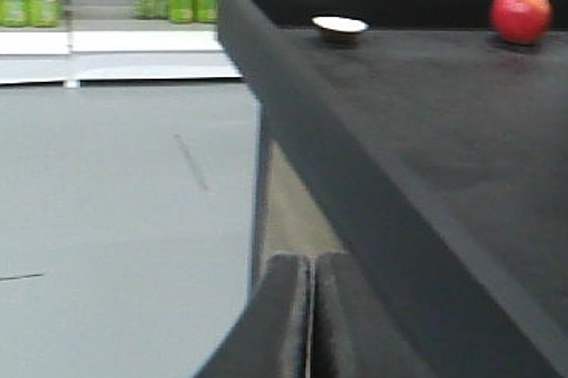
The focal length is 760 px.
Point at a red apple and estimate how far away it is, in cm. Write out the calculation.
Pixel: (519, 13)
Endpoints: (490, 17), (551, 17)
Size in pixels = 551 - 490 = 61 px
Physical size ≈ 10.0 cm
Depth = focal length × physical size / size in pixels = 760 × 10.0 / 61 = 124.6 cm
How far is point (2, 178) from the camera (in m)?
2.169
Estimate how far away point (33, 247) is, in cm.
185.9
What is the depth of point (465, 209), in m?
0.742
